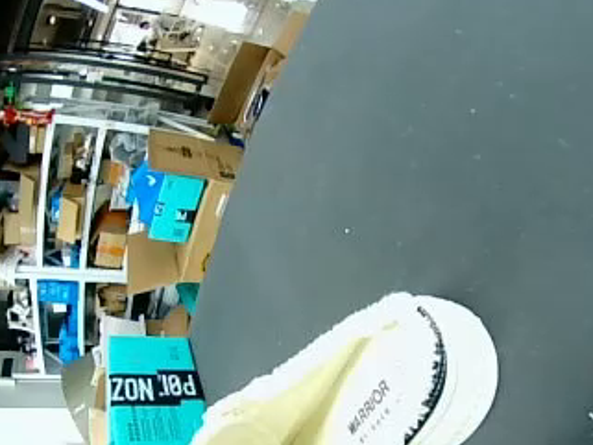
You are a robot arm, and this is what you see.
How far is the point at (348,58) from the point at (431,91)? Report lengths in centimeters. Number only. 11.8
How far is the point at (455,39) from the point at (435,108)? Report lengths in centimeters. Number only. 7.5
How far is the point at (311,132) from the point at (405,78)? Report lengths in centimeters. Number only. 11.2
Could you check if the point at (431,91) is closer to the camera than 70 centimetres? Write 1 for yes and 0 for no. 1
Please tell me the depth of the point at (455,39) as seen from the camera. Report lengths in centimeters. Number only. 30.2
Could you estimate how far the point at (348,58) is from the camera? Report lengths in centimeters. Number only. 39.0
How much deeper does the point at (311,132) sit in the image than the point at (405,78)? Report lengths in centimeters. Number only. 6.3
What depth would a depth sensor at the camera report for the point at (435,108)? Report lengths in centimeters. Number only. 30.2
